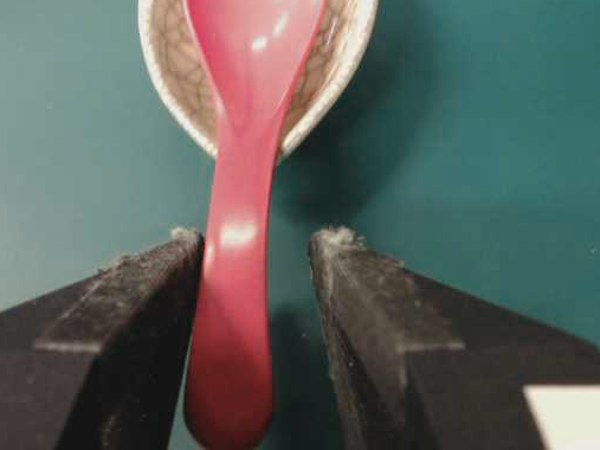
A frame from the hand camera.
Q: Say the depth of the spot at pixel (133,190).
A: Its depth is about 20.0 cm.
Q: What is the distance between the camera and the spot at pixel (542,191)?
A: About 19.2 cm from the camera.
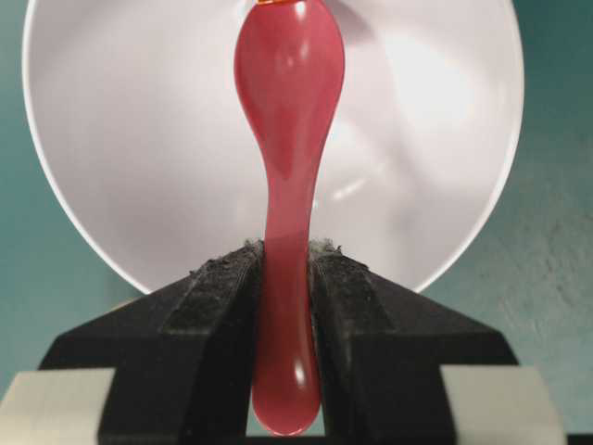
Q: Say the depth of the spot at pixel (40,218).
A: Its depth is about 28.8 cm.
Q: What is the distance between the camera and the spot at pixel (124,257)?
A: About 20.7 cm from the camera.
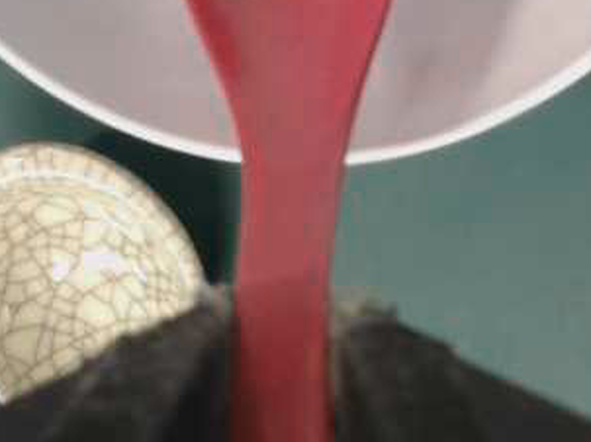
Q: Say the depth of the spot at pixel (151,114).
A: Its depth is about 21.5 cm.
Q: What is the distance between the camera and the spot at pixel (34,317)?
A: About 29.0 cm from the camera.
